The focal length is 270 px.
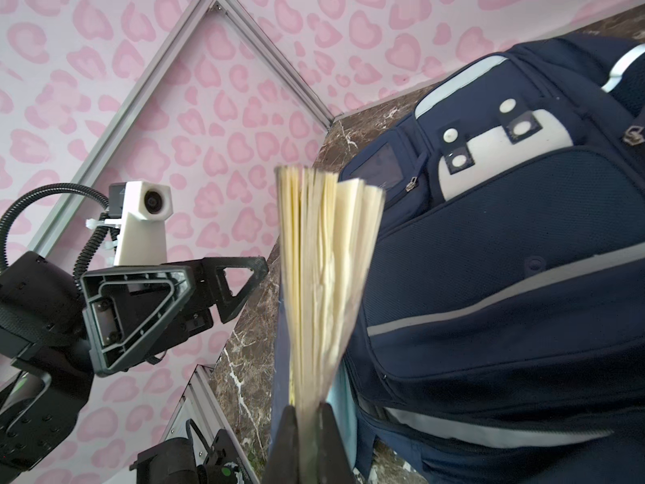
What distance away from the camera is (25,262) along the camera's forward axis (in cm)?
20.6

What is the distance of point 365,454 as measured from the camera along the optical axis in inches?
11.92

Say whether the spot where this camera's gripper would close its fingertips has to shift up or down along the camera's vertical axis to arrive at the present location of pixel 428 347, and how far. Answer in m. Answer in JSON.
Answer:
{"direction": "down", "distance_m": 0.039}

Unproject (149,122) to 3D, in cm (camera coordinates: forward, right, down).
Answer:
(55.9, -37.4, -24.1)

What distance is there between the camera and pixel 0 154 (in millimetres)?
429

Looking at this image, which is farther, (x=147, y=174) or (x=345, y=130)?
(x=345, y=130)

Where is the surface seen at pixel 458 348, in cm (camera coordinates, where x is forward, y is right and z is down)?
(23.7, 11.4, 8.4)

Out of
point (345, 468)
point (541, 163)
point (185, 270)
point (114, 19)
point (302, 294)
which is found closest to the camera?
point (345, 468)

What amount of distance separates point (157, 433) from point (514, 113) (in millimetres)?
899

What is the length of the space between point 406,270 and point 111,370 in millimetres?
271

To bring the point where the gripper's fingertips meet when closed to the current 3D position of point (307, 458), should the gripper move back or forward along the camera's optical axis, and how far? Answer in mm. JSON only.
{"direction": "back", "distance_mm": 19}

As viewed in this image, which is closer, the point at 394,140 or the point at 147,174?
the point at 394,140

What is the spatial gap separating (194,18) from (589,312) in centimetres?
76.6

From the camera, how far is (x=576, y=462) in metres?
0.178

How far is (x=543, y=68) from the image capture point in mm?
320

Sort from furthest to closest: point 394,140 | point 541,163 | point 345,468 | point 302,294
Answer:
point 394,140 → point 541,163 → point 302,294 → point 345,468

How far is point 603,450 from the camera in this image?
0.174 meters

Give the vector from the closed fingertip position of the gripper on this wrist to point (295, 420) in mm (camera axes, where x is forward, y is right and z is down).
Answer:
(-16, -2, -2)

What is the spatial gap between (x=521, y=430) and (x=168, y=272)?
252mm

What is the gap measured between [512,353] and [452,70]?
0.516 meters

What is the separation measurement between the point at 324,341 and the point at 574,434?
19.8 cm

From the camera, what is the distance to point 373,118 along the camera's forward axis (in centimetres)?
63.4

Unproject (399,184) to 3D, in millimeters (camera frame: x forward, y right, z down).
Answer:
(376, 104, -72)

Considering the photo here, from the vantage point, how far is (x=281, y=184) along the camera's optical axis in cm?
8.6

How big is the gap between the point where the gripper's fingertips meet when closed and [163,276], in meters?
0.131

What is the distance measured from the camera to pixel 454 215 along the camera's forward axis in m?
0.291

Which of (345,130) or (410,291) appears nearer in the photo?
(410,291)
